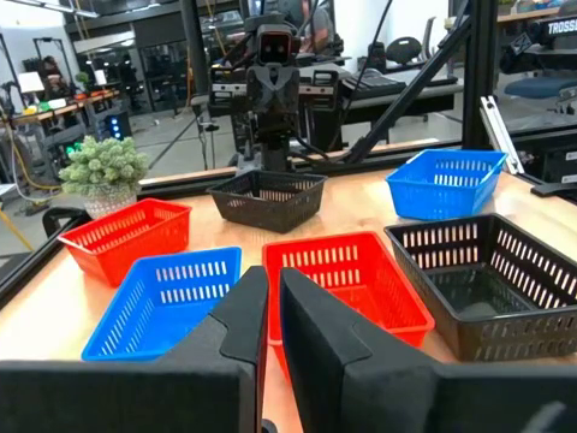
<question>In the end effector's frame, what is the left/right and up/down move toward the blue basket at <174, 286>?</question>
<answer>left: 7.5 cm, down: 15.2 cm</answer>
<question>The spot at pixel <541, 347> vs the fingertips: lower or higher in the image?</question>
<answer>lower</answer>
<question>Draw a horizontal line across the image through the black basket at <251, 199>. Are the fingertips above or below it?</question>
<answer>below</answer>
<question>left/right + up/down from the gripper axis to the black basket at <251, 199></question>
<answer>right: 1.2 cm, down: 10.6 cm</answer>
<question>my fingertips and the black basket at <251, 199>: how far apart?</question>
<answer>approx. 45.0 cm</answer>
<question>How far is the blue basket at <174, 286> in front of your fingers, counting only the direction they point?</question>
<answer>approx. 26.7 cm</answer>
